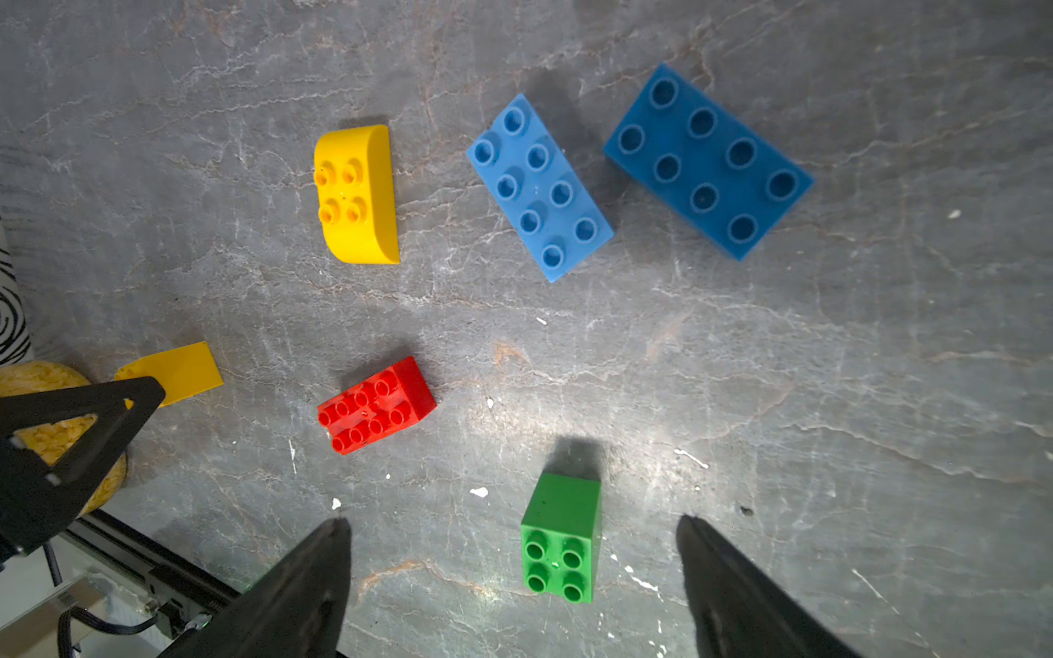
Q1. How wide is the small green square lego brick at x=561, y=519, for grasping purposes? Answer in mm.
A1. 34 millimetres

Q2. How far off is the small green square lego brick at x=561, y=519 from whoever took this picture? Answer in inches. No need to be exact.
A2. 7 inches

